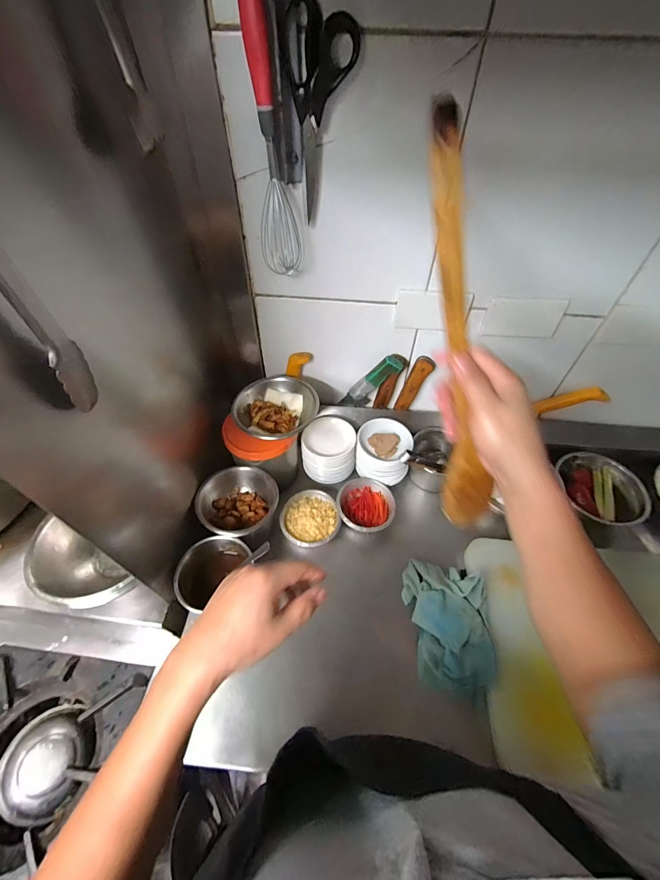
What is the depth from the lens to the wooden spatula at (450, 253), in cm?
34.4
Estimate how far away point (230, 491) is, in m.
0.592
